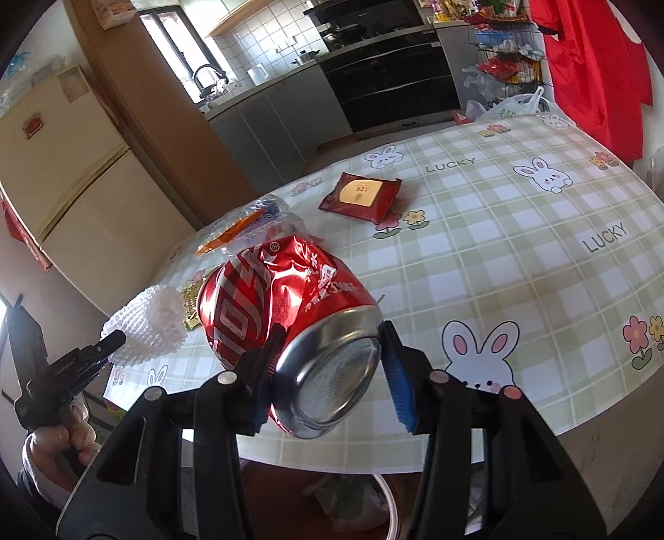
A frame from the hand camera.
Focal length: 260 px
Depth estimate for point (230, 281), please. [cm] 12 centimeters.
Depth estimate for point (499, 246), please. [cm] 24 centimeters.
Depth estimate for point (188, 187), please. [cm] 82 centimeters.
Depth estimate for point (232, 322), please. [cm] 11 centimeters.
